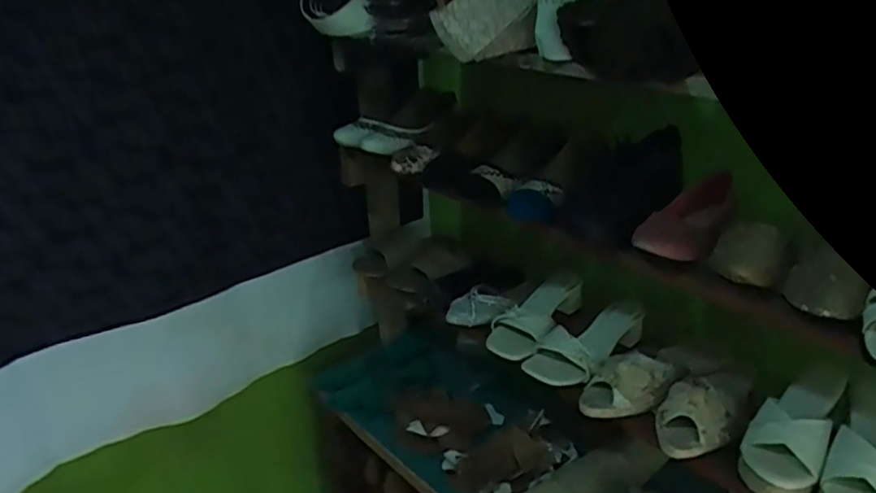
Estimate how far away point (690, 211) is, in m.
0.760
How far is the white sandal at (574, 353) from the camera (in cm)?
93.6
